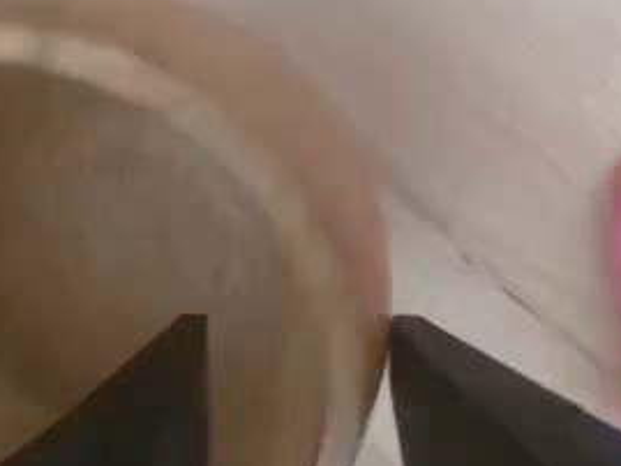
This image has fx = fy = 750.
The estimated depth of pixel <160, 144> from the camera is 5.2in.
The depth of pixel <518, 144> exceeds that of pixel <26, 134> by 1.0in.
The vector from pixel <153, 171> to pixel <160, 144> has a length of 0.2in.
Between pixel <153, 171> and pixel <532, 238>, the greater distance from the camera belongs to pixel <532, 238>.
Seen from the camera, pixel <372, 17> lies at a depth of 5.5in.
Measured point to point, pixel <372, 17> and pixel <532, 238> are 2.1in apart.
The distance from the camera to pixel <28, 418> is 5.1in.
